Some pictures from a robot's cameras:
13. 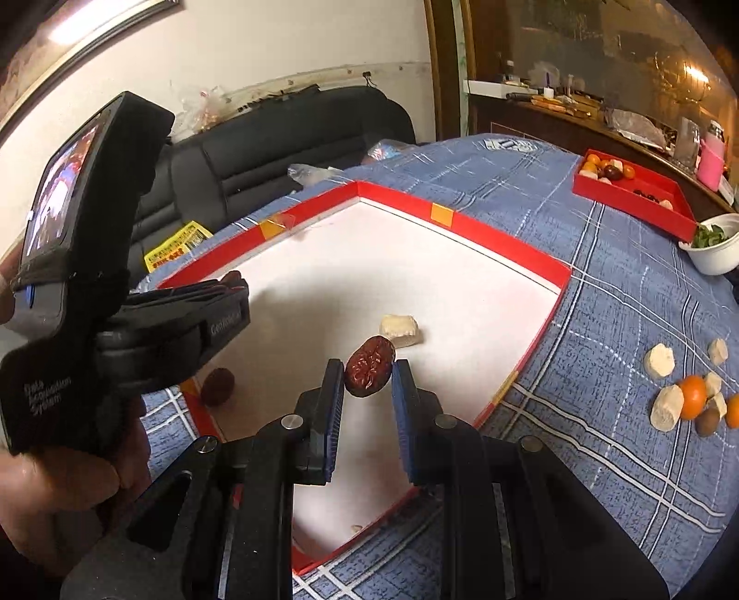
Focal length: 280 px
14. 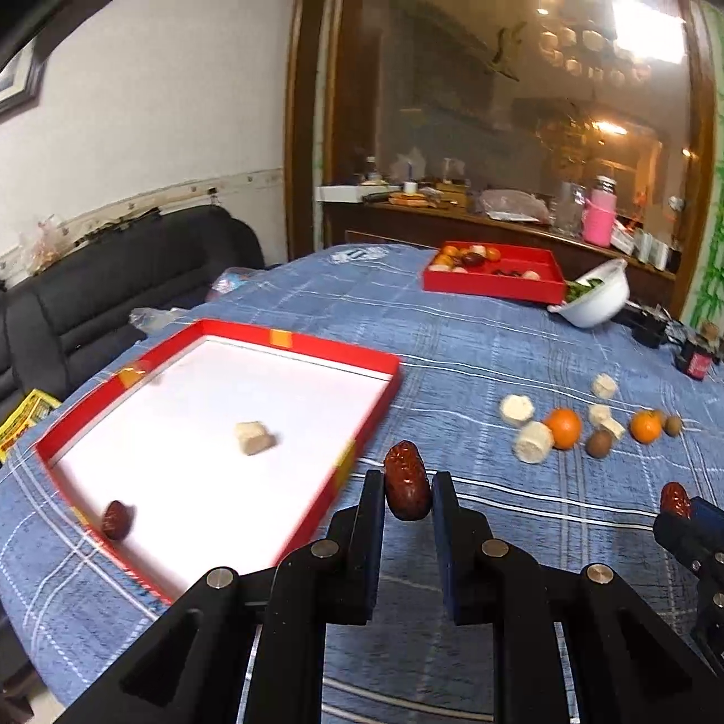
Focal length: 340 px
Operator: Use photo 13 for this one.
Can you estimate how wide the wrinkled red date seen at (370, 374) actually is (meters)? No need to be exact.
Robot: That'd be about 0.02 meters.
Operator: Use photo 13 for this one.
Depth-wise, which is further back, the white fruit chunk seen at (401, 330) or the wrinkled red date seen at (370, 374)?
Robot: The white fruit chunk is more distant.
